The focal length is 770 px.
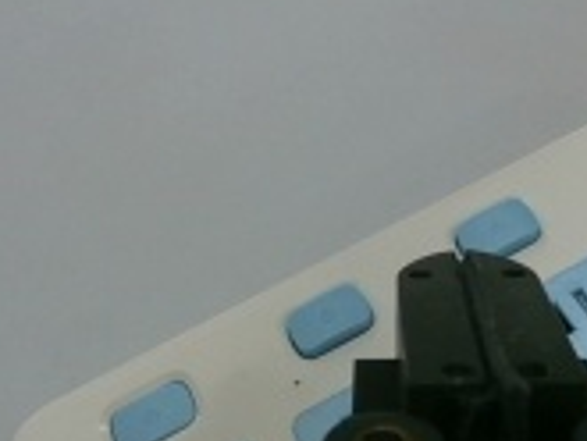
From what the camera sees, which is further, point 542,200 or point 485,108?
point 485,108

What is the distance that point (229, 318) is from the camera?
17.6 cm

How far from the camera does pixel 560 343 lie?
85 millimetres

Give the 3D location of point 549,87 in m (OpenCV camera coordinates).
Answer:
(0.078, -0.041, 0.230)

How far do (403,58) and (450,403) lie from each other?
0.19 metres

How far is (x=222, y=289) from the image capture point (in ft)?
0.72

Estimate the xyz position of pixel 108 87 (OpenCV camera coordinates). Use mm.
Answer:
(-61, -45, 276)

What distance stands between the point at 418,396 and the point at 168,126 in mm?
191

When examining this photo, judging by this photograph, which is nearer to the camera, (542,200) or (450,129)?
(542,200)

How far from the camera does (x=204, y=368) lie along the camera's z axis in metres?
0.17

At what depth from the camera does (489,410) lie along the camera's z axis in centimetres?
7.9

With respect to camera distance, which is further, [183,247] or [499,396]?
[183,247]

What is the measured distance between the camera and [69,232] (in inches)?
9.57

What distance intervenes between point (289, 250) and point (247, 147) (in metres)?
0.04

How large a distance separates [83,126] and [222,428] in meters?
0.14

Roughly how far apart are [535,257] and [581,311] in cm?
1.6

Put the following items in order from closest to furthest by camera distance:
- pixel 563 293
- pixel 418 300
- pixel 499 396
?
pixel 499 396
pixel 418 300
pixel 563 293

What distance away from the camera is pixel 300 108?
24.9 cm

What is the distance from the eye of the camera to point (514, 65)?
238 mm

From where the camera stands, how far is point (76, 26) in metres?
0.30

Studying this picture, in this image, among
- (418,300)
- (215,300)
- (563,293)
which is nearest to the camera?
(418,300)

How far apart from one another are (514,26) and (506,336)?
0.599 feet

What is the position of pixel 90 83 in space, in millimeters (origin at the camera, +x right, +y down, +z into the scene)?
(-68, -46, 278)
